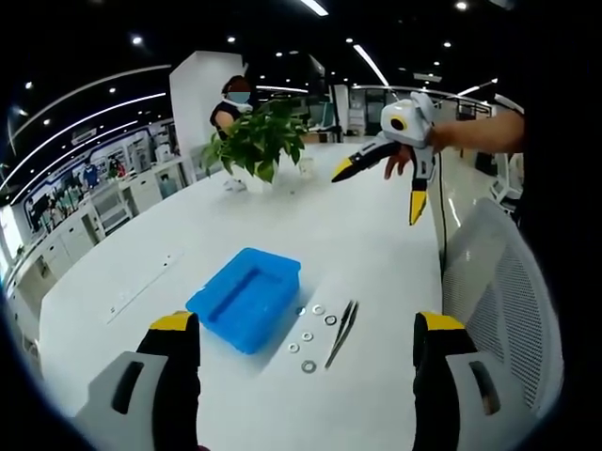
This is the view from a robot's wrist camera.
As far as I can tell, the blue container at column 246, row 296 is 12.8 inches from the camera.
The estimated distance from the potted green plant at column 255, row 141 to the point at column 201, row 107 is 120.2 inches.
The z-distance from the camera to the potted green plant at column 255, row 141 is 21.6 inches.
Comparing the point at column 389, row 140 and the point at column 268, row 258, the smaller distance from the camera belongs to the point at column 389, row 140.
Relative to the camera, the point at column 201, row 107 sits at a depth of 99.4 inches.
The point at column 176, row 85 sits 91.6 inches from the camera.
